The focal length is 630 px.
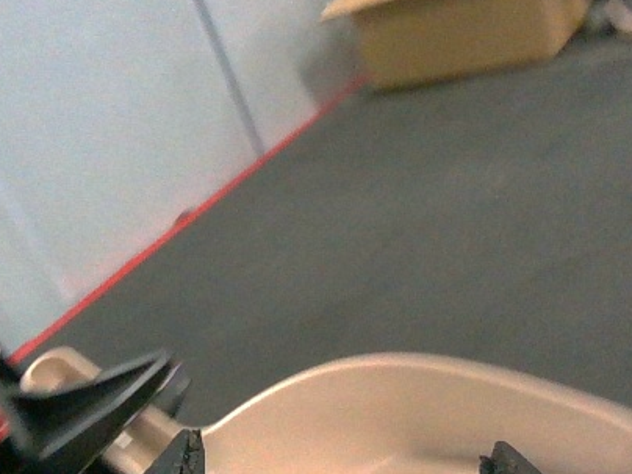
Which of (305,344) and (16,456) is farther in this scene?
(305,344)

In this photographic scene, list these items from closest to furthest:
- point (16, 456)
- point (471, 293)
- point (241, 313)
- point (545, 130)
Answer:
point (16, 456), point (471, 293), point (241, 313), point (545, 130)

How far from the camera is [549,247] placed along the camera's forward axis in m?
0.750

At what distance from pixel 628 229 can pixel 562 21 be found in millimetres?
801

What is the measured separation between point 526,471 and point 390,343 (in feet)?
1.997

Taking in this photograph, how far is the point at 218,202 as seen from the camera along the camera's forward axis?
1.307 m

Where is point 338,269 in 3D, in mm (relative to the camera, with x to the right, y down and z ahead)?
(31, 47, 881)

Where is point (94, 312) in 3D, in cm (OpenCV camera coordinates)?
(-36.3, 12.3, 100.1)

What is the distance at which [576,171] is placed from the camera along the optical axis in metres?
0.890

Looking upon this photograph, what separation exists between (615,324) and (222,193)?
90.7 cm

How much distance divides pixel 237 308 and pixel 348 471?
626 millimetres

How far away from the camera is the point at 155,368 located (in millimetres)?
252

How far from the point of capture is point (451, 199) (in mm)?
949

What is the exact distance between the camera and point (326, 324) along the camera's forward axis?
0.771 meters

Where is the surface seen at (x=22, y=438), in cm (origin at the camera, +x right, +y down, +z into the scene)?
(-11.6, 7.9, 23.4)

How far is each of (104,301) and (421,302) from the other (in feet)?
1.829

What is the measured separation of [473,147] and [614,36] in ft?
1.548

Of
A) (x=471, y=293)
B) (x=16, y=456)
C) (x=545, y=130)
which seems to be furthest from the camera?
(x=545, y=130)

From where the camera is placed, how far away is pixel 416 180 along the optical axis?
105.4 centimetres

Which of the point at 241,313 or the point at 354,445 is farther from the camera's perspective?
the point at 241,313

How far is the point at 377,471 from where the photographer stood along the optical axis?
0.890 ft

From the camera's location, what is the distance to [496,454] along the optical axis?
94mm

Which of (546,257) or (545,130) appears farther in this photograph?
(545,130)
